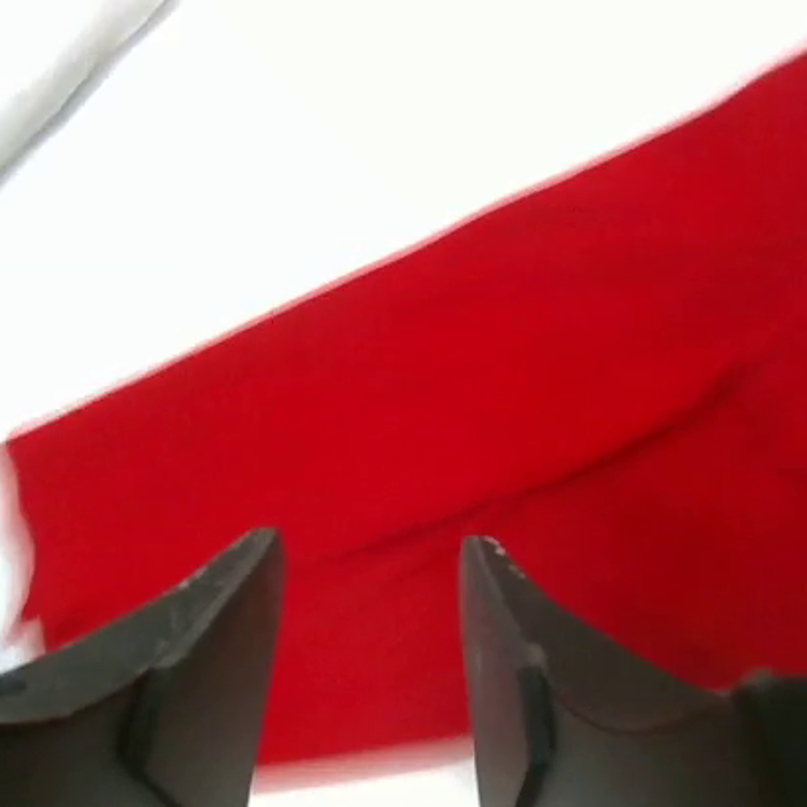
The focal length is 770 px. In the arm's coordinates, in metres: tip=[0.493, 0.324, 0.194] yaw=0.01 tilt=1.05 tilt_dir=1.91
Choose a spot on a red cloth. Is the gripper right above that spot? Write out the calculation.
Red cloth: pixel (717, 372)
Going straight down, the gripper lands at: (609, 540)
Offset right in the picture ≈ 0.042 m
Offset up in the picture ≈ 0.063 m
Picture right, in the arm's axes = (cos(yaw), sin(yaw)) = (cos(0.01), sin(0.01)) = (1.000, 0.010)
Picture up, in the arm's axes = (-sin(yaw), cos(yaw)) = (-0.010, 1.000)
Move = offset right × picture right + offset up × picture up = 0.042 × (1.000, 0.010) + 0.063 × (-0.010, 1.000) = (0.041, 0.063) m
Goal = tip + move = (0.493, 0.324) + (0.041, 0.063) = (0.534, 0.387) m
Distance to move = √(0.041² + 0.063²) = 0.075 m
Lined up (within 0.02 m)? 0.075 ≥ 0.02, so no
